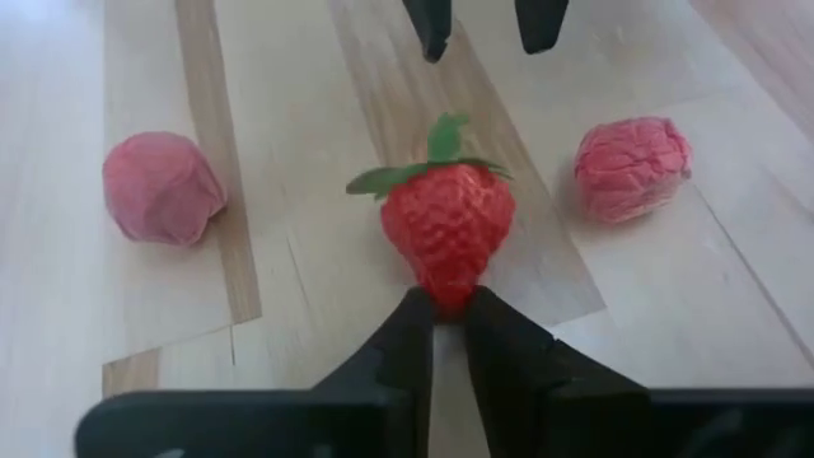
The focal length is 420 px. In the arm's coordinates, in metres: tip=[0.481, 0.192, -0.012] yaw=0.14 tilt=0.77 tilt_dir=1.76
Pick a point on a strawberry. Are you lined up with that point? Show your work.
Strawberry: pixel (448, 229)
Where the gripper would land if lowered straight down: (448, 300)
Offset right in the image ~ 0.000 m
Offset up in the image ~ 0.012 m
Image right, in the arm's axes = (cos(yaw), sin(yaw)) = (cos(0.14), sin(0.14)) = (0.990, 0.140)
Image up, in the arm's axes = (-sin(yaw), cos(yaw)) = (-0.140, 0.990)
Move = offset right * image right + offset up * image up = 0.000 * (0.990, 0.140) + 0.012 * (-0.140, 0.990) = (-0.002, 0.012) m
Goal = tip + move = (0.481, 0.192) + (-0.002, 0.012) = (0.479, 0.204) m
Distance to move = sqrt((-0.002)**2 + 0.012**2) = 0.012 m
Lined up (within 0.02 m)? 0.012 < 0.02, so yes
